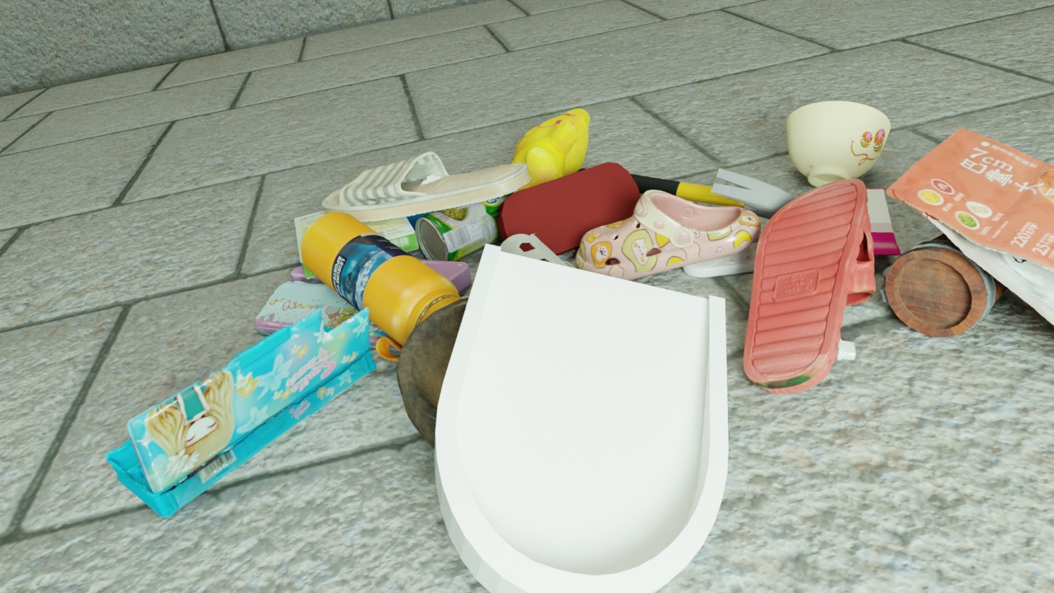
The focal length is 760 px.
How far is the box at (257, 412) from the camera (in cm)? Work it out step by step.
Edge pixels: (124, 485), (368, 311)
Actual size parallel to the image plane ≈ 25.9 cm
Size in the image = √((368 − 124)² + (485 − 311)²) = 300 px
Depth = focal length × actual size ÷ size in the image = 760 × 25.9 ÷ 300 = 65.6 cm
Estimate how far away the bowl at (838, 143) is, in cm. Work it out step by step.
Edge pixels: (786, 129), (890, 129)
Actual size parallel to the image plane ≈ 12.6 cm
Size in the image = 890 − 786 = 104 px
Depth = focal length × actual size ÷ size in the image = 760 × 12.6 ÷ 104 = 92.1 cm
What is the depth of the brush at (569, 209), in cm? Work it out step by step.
Edge pixels: (500, 235), (638, 188)
Actual size parallel to the image plane ≈ 17.1 cm
Size in the image = √((638 − 500)² + (235 − 188)²) = 146 px
Depth = focal length × actual size ÷ size in the image = 760 × 17.1 ÷ 146 = 89.0 cm
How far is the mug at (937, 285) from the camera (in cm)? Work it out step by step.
Edge pixels: (898, 256), (976, 323)
Actual size parallel to the image plane ≈ 9.2 cm
Size in the image = √((976 − 898)² + (323 − 256)²) = 103 px
Depth = focal length × actual size ÷ size in the image = 760 × 9.2 ÷ 103 = 67.9 cm
